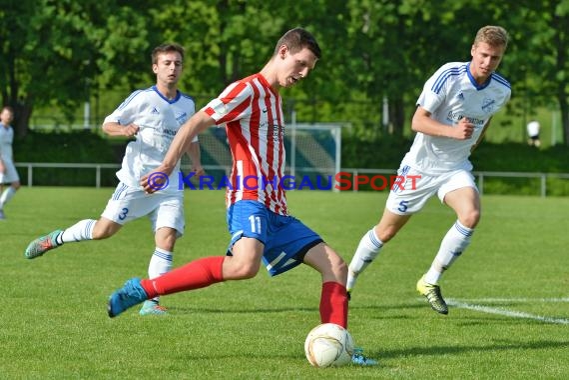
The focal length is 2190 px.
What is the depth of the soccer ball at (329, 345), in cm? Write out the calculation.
Opposite edges: (303, 345), (354, 345)
Real size ≈ 29.8 cm
Size in the image = 354 - 303 = 51 px
Distance from the camera = focal length · real size / size in the image = 2190 · 29.8 / 51 = 1279.6 cm
